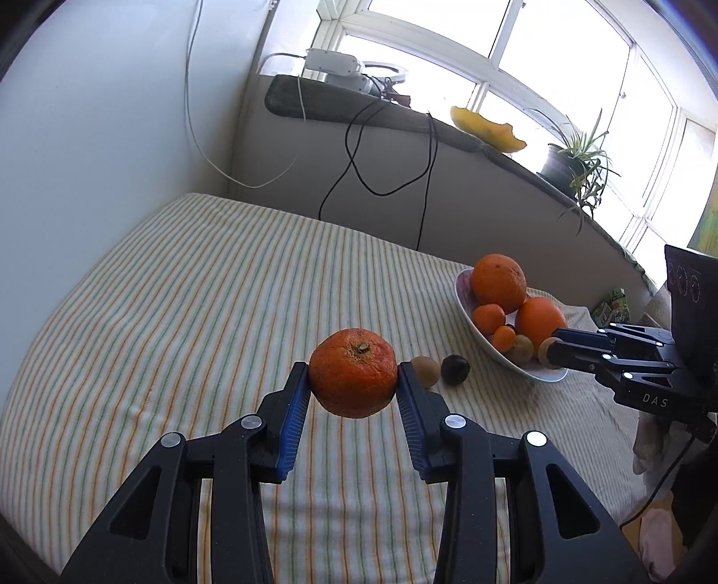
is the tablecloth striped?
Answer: Yes, the tablecloth has stripes running along it.
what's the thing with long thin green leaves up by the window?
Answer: It's a potted plant.
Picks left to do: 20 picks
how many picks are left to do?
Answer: 20 picks
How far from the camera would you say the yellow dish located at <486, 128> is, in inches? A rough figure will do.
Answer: 17 inches.
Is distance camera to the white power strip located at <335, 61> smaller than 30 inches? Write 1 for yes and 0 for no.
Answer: 1
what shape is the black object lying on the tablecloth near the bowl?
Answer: It's roughly round, like a small ball.
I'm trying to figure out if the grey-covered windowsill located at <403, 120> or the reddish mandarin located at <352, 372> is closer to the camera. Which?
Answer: The reddish mandarin.
